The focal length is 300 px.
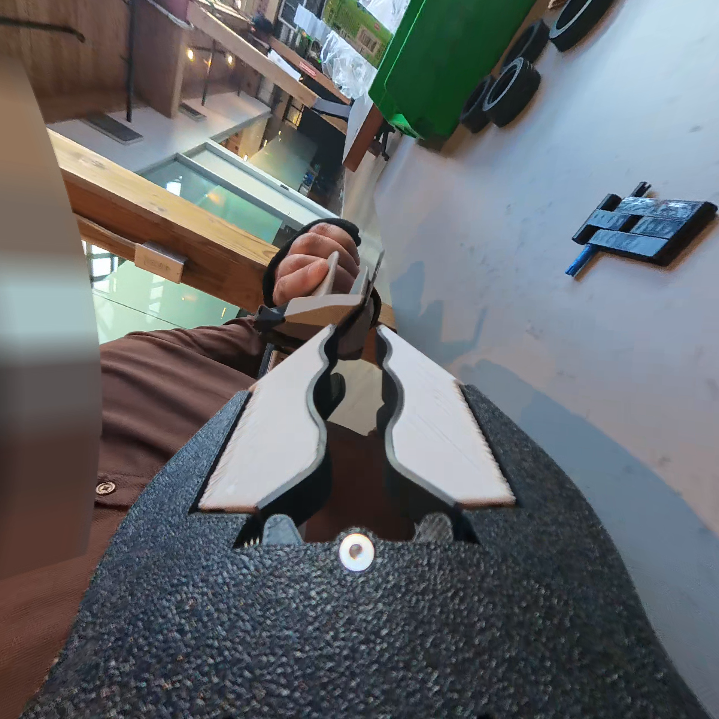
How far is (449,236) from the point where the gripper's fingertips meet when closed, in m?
0.199

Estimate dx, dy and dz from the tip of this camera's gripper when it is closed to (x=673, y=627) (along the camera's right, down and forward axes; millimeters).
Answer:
(94, 94, -63)

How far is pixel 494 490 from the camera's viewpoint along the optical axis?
0.066 meters

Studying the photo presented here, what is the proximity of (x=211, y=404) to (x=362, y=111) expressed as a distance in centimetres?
82.7

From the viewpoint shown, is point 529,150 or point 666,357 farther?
point 529,150

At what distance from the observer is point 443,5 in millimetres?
307

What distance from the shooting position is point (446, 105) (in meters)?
0.363

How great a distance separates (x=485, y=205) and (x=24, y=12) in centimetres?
475.7

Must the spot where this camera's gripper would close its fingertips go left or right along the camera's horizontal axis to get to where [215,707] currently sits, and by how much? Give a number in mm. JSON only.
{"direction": "left", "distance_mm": 17}

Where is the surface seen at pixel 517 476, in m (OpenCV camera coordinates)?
(0.036, 0.027, 0.069)

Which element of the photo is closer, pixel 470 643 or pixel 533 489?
pixel 470 643

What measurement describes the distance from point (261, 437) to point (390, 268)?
14.54 inches

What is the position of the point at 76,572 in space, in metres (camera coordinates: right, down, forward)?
(-0.196, 0.147, 0.209)

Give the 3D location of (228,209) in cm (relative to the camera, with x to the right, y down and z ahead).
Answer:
(-168.4, -192.9, 388.1)

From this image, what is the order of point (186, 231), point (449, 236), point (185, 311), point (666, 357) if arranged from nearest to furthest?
point (666, 357) < point (449, 236) < point (186, 231) < point (185, 311)

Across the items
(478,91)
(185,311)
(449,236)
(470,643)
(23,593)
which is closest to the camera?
(470,643)

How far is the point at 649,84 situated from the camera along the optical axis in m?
0.165

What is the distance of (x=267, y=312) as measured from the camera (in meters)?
0.213

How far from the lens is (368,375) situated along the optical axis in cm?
199.1

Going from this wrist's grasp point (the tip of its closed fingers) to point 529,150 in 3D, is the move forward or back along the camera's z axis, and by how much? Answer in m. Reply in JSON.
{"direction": "forward", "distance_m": 0.082}

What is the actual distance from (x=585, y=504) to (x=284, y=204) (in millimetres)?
5403

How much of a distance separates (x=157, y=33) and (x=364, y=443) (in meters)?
6.066

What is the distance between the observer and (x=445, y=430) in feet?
0.266

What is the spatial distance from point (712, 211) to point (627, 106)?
0.341ft

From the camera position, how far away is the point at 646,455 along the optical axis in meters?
0.109

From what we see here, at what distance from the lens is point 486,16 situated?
0.317 meters
